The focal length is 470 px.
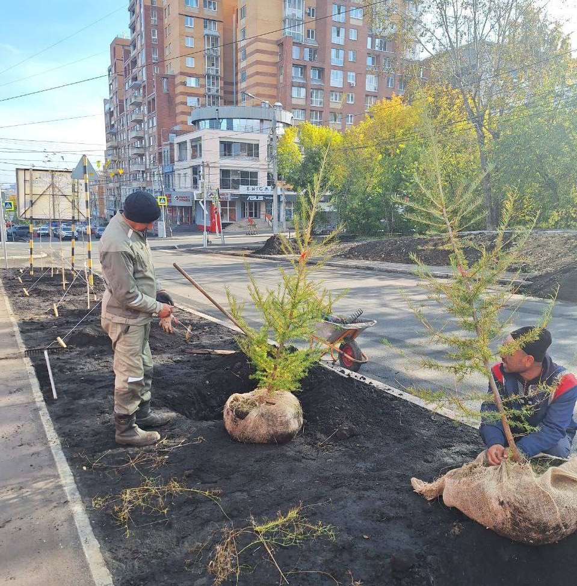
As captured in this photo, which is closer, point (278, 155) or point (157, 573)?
point (157, 573)

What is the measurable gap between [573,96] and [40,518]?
2312 centimetres

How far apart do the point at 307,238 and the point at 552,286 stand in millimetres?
10551

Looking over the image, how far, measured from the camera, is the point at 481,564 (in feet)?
7.63

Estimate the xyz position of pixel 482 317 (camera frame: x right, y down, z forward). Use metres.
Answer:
(1.10, 0.14, 2.64)

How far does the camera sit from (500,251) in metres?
2.96

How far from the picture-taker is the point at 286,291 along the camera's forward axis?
3.79m

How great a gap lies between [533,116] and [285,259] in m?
12.5

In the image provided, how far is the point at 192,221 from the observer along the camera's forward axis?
62.3m

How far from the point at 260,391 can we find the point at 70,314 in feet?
21.2

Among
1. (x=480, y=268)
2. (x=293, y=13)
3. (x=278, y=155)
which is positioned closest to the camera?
(x=480, y=268)

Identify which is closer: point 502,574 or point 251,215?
point 502,574

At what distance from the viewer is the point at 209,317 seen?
8898mm

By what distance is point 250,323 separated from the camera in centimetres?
859

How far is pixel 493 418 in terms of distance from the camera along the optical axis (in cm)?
261

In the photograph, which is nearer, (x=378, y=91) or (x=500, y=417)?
(x=500, y=417)

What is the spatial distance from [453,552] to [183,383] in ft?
11.0

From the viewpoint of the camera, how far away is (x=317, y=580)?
2281 millimetres

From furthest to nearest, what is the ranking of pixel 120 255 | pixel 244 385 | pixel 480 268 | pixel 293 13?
pixel 293 13 > pixel 244 385 > pixel 120 255 > pixel 480 268

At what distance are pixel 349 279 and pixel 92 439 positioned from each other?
12.5 metres

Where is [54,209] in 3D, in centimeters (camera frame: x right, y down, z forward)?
(-703, -249, 1401)

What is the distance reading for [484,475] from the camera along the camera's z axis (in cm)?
255

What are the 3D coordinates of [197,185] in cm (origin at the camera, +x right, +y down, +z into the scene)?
(-1160, -1366, 5916)
